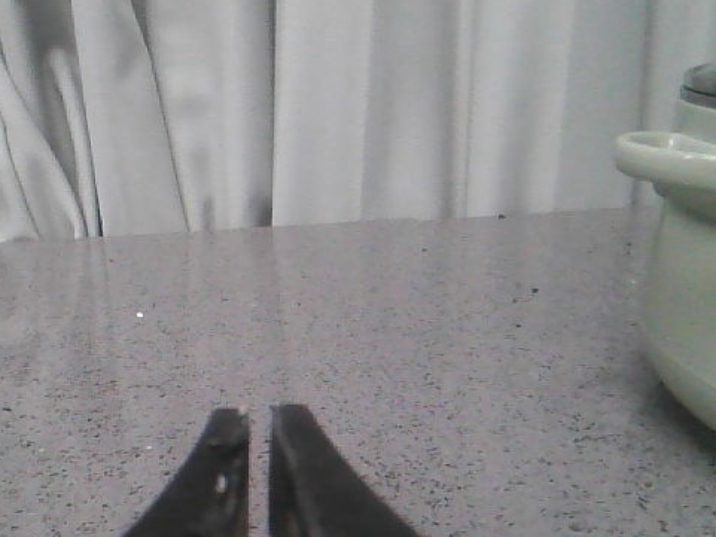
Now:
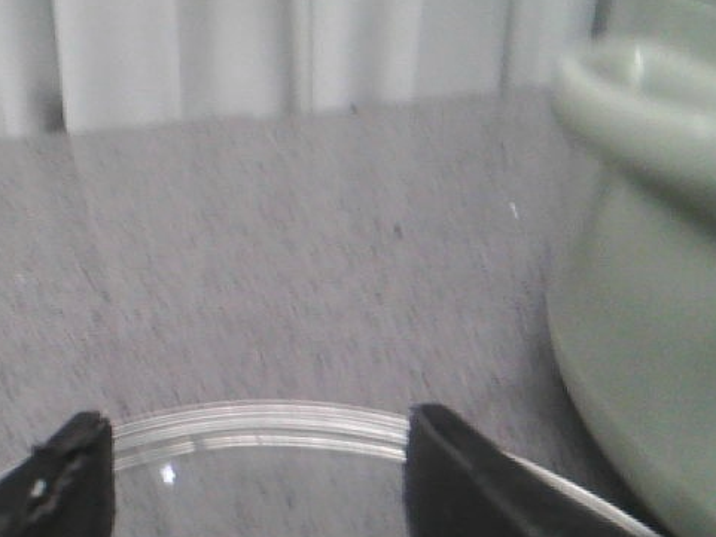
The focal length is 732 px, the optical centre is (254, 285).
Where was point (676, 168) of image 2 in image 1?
[667, 174]
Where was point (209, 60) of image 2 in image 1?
[384, 176]
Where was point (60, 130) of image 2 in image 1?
[267, 225]
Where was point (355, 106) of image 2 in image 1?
[502, 215]
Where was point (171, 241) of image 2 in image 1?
[358, 292]
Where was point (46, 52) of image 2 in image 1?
[264, 169]
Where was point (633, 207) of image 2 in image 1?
[673, 220]
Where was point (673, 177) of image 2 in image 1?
[667, 179]
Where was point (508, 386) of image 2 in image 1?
[614, 378]
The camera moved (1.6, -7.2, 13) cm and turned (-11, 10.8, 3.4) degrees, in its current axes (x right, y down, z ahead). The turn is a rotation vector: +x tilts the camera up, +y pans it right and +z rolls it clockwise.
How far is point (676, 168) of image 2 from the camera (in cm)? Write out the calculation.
In image 1: (667, 174)
Lens distortion: small
With the camera's turn undone = (667, 174) rotated by (11, -10.8, -3.4) degrees = (505, 20)
Shift in x = 505 - 676 = -171 px
Pixels from centre = 505 - 254 = 251 px
Depth = (focal length * move right - pixels from centre * move ahead) / shift = (732 * 1.6 - 251 * 13) / (-171) = (1171.2 - 3263) / (-171) = -2091.8 / (-171) = 12.2 cm
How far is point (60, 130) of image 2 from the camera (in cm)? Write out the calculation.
In image 1: (267, 225)
Lens distortion: small
With the camera's turn undone = (267, 225) rotated by (11, -10.8, -3.4) degrees = (117, 81)
Shift in x = 117 - 60 = 57 px
Pixels from centre = 117 - 254 = -137 px
Depth = (focal length * move right - pixels from centre * move ahead) / shift = (732 * 1.6 - (-137) * 13) / 57 = (1171.2 - (-1781)) / 57 = 2952.2 / 57 = 51.8 cm
